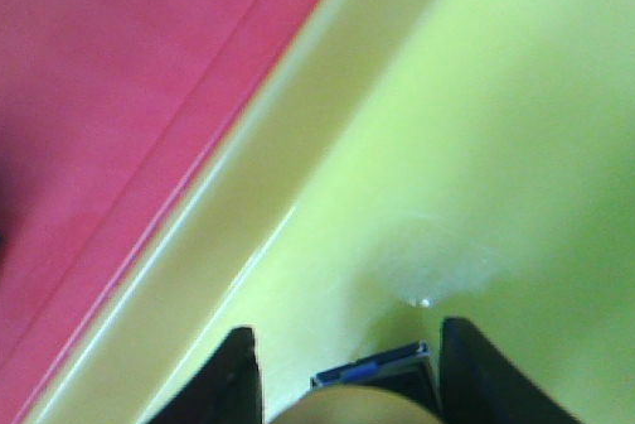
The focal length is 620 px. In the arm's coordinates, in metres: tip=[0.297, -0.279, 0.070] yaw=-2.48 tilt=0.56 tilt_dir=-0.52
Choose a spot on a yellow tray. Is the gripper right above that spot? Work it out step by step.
Yellow tray: at (497, 135)
Going straight down, the gripper lands at: (359, 373)
Offset right in the image ≈ 0.028 m
Offset up in the image ≈ 0.057 m
Image right, in the arm's axes = (cos(yaw), sin(yaw)) = (cos(-2.48), sin(-2.48)) = (-0.789, -0.614)
Image up, in the arm's axes = (-sin(yaw), cos(yaw)) = (0.614, -0.789)
Move = offset right × image right + offset up × image up = 0.028 × (-0.789, -0.614) + 0.057 × (0.614, -0.789) = (0.013, -0.062) m
Target = tip + move = (0.297, -0.279) + (0.013, -0.062) = (0.310, -0.341) m
Length of the move = √(0.013² + (-0.062)²) = 0.063 m
Lined up (within 0.02 m)? 0.063 ≥ 0.02, so no
